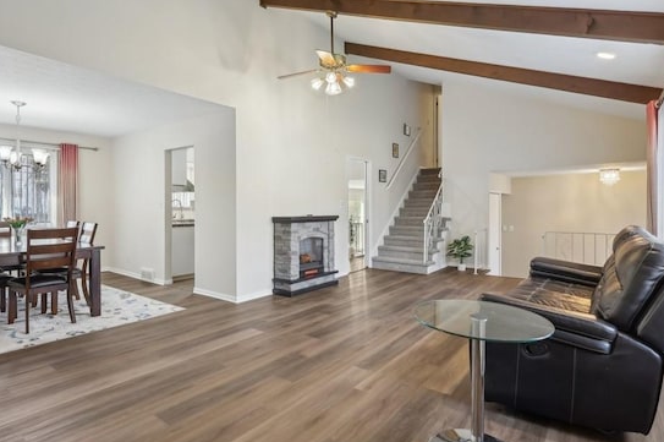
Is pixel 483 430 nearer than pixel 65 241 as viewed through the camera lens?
Yes

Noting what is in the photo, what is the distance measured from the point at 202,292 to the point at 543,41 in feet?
17.2

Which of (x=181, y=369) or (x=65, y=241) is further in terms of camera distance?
(x=65, y=241)

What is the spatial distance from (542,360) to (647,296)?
0.65 meters

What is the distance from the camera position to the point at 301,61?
6023mm

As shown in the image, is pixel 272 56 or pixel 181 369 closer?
pixel 181 369

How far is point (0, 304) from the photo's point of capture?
442 cm

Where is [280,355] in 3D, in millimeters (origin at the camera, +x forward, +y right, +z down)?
(3311, -460, 1186)

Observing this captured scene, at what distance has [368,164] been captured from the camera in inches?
314

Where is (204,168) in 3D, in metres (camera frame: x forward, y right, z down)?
(5.39, -1.86, -0.77)

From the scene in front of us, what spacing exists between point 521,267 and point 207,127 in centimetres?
820

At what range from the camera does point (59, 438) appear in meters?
2.07

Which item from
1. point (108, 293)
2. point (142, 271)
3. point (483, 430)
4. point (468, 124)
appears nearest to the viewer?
point (483, 430)

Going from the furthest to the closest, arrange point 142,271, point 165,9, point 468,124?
1. point 468,124
2. point 142,271
3. point 165,9

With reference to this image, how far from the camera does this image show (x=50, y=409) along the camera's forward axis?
2.36m

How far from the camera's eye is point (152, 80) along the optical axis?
402 centimetres

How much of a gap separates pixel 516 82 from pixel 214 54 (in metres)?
4.31

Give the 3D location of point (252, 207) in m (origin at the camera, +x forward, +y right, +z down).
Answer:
(5.29, -1.14, -0.19)

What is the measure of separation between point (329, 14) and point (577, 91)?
133 inches

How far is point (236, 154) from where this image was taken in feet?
16.5

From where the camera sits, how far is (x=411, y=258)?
7.84 metres

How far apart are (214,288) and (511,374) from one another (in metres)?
4.03

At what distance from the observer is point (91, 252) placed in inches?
169
